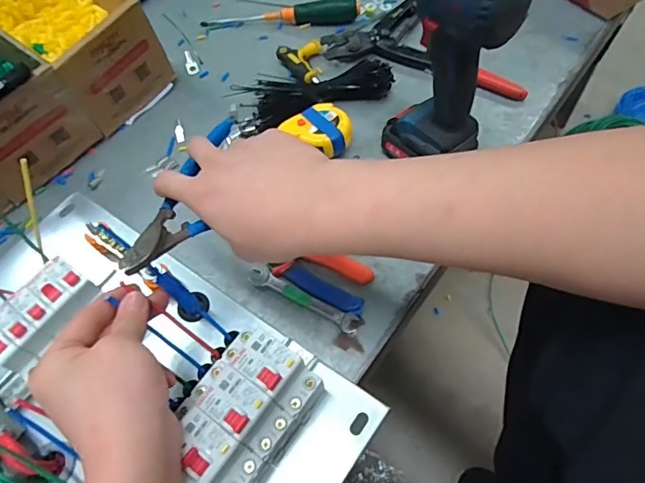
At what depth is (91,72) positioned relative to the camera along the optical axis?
552mm

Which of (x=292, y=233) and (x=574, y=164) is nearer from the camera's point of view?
(x=574, y=164)

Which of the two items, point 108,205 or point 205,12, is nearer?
point 108,205

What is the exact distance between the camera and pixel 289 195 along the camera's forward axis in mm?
294

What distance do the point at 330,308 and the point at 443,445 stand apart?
1.556 feet

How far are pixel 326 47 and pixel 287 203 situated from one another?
0.44 metres

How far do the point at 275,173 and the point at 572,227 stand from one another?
17.4 centimetres

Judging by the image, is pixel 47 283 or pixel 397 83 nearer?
pixel 47 283

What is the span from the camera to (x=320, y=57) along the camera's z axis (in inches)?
25.90

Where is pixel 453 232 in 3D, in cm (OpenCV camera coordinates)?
(7.1, -0.5, 25.9)

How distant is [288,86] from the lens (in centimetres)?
59.3

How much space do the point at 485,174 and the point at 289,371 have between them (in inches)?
7.80

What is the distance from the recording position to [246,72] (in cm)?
66.0

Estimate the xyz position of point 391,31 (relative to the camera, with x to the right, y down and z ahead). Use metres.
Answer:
(0.094, -0.288, 0.654)

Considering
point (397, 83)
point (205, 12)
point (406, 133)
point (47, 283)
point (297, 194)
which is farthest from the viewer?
point (205, 12)

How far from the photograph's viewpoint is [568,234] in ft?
0.78

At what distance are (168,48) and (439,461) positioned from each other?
77.0 cm

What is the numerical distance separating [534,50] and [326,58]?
0.28 m

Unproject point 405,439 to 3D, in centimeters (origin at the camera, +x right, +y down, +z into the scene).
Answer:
(13.9, 33.3, 80.2)

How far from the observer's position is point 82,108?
1.835 feet

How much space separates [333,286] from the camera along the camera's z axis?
470 millimetres

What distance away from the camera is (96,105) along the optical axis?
0.57 metres

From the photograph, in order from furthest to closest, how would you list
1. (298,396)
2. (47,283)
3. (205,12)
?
(205,12) → (47,283) → (298,396)
